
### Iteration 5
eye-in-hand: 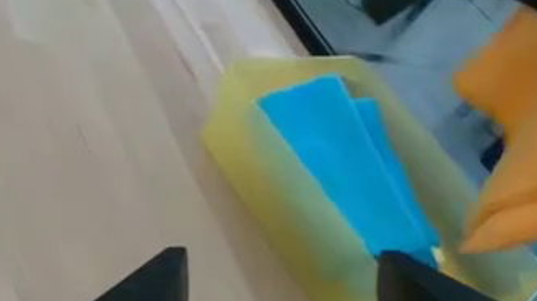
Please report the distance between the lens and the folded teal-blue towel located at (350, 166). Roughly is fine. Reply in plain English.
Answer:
15 in or so.
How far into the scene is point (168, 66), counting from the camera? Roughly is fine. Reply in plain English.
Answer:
Close to 18 in.

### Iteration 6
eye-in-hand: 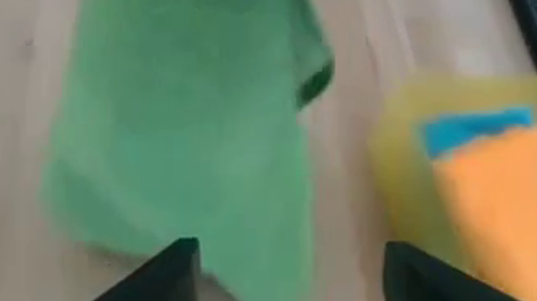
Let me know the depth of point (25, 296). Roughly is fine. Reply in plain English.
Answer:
Point (25, 296) sits about 12 in away.
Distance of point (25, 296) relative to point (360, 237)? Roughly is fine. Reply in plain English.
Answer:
~9 in
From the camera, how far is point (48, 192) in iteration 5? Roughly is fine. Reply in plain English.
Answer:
12 in or so.
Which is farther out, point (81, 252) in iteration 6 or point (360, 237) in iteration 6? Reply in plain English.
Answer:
Point (360, 237) in iteration 6 is the more distant one.
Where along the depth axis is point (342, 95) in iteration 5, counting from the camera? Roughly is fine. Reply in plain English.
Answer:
Maybe 16 in.
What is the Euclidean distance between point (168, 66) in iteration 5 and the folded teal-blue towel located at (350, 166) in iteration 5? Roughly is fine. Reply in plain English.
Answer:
That's roughly 7 in.
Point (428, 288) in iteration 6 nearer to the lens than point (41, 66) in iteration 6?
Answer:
Yep.
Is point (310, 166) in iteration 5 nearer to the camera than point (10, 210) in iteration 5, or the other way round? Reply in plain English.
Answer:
Point (10, 210) in iteration 5, by the look of it.
